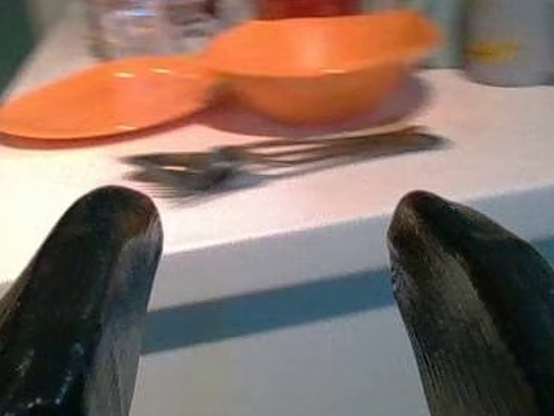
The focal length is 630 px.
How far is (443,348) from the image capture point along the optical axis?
0.285 feet

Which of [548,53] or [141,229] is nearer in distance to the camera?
[141,229]

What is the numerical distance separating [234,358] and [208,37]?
42.5 cm

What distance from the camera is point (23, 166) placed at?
0.458 m

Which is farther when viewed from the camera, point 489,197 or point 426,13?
point 426,13

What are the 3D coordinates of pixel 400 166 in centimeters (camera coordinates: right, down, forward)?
(7.6, -2.6, 39.9)

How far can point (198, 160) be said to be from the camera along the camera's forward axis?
408 mm

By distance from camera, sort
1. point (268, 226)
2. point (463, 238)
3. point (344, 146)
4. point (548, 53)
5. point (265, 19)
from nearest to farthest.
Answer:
point (463, 238) → point (268, 226) → point (344, 146) → point (548, 53) → point (265, 19)

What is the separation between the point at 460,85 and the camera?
20.70 inches

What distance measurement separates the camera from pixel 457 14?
538 millimetres

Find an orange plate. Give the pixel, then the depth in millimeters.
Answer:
(98, 96), 605 millimeters

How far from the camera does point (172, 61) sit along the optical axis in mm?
641

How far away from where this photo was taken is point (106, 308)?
2.68 inches

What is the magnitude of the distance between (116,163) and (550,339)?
0.407 m

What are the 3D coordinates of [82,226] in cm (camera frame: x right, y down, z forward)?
(-2.5, 0.2, 8.0)

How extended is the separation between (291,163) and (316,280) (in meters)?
0.091

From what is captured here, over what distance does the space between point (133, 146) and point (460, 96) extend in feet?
0.841

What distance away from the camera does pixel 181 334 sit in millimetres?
374
